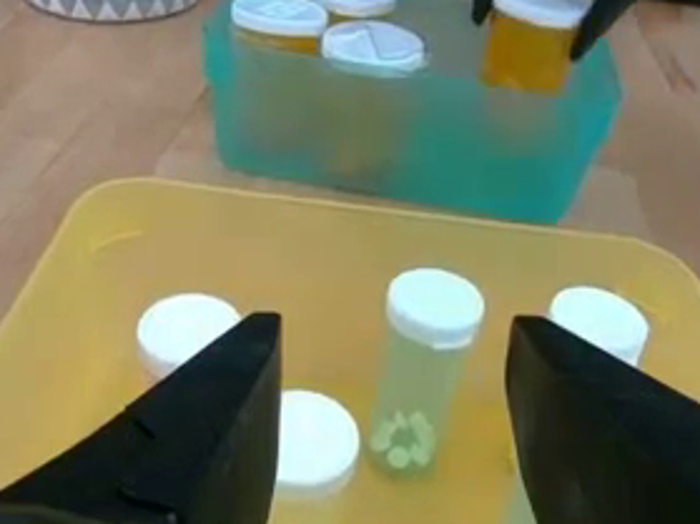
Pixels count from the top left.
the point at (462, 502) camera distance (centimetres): 25.6
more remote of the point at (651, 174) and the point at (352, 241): point at (651, 174)
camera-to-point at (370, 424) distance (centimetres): 26.0
